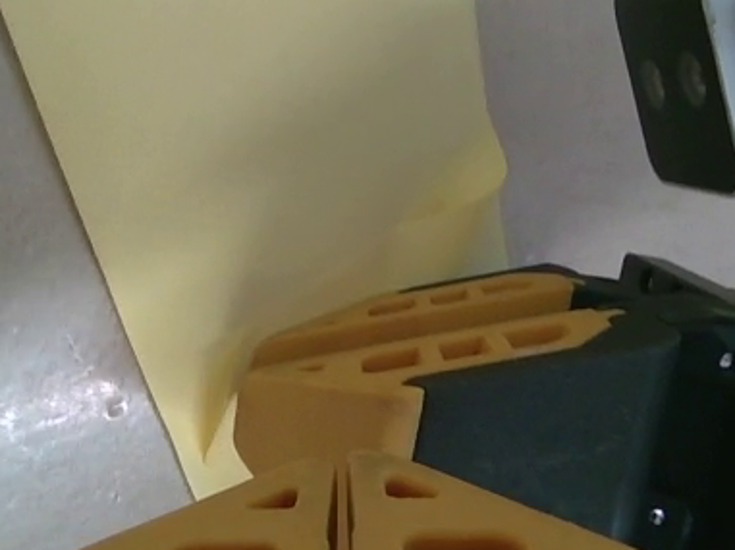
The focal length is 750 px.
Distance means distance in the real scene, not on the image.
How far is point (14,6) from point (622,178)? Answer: 18.5 cm.
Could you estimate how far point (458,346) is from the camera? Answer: 12.7 cm.
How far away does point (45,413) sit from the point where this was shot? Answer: 11.9 cm.
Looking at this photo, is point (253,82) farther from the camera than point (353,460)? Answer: Yes.
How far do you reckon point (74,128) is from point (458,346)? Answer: 7.0 cm.
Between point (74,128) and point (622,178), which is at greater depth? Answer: Point (622,178).
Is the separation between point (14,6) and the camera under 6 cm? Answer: No.
